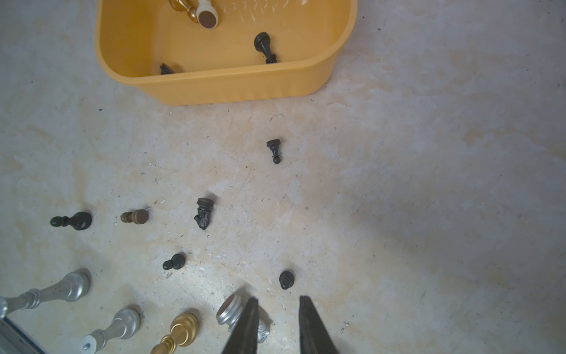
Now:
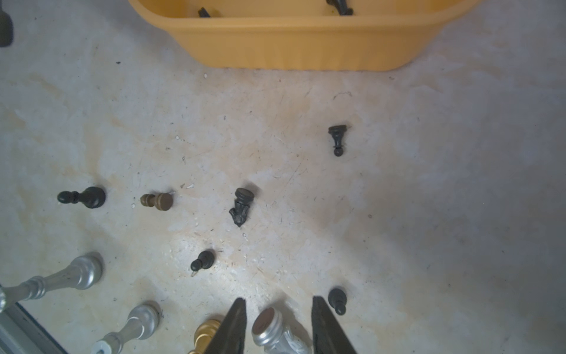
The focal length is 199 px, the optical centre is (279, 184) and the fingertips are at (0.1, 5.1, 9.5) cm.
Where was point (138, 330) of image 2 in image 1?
[121, 329]
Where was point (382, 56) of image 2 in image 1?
[296, 86]
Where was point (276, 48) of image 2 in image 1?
[220, 89]
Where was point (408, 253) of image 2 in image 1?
[339, 234]
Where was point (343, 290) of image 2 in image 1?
[291, 272]
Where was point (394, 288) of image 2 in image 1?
[332, 265]
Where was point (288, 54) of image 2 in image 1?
[229, 92]
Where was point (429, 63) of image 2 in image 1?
[338, 86]
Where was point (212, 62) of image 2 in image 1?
[174, 103]
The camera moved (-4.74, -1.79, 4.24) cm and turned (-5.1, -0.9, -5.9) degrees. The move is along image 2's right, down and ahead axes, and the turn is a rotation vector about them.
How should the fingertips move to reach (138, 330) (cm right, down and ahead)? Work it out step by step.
Same point in image 1: (121, 329)
Lens distortion: small
Without the rotation = (121, 329) rotated by (5.1, 0.9, 5.9) degrees = (122, 287)
Disparity in y = 287 - 330 = -43 px
Pixels from centre = 287 - 184 = 103 px
Depth = (focal length * move down - pixels from centre * move ahead) / disparity = (199 * (-1.79) - 103 * 4.24) / (-43) = (-356.21 - 436.72) / (-43) = -792.93 / (-43) = 18.4 cm
Right of the camera ~ -13.2 cm
Down from the camera ~ 12.6 cm
From the fingertips = (right, down, depth) - fingertips = (-13.2, 12.6, 18.4) - (0.1, 5.1, 9.5) = (-13.3, 7.5, 8.9) cm
Between the fingers? no
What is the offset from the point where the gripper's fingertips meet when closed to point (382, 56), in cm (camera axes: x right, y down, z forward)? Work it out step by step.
Same point in image 1: (296, 86)
Lens distortion: small
Without the rotation = (296, 86) rotated by (5.1, 0.9, 5.9) degrees = (312, 65)
Disparity in x = 312 - 382 = -70 px
Pixels from centre = 312 - 279 = 33 px
Depth = (focal length * move right - pixels from centre * move ahead) / disparity = (199 * (-4.74) - 33 * 4.24) / (-70) = (-943.26 - 139.92) / (-70) = -1083.18 / (-70) = 15.5 cm
Right of the camera ~ 8.1 cm
Down from the camera ~ -9.4 cm
From the fingertips = (right, down, depth) - fingertips = (8.1, -9.4, 15.5) - (0.1, 5.1, 9.5) = (8.0, -14.5, 6.0) cm
Between the fingers? no
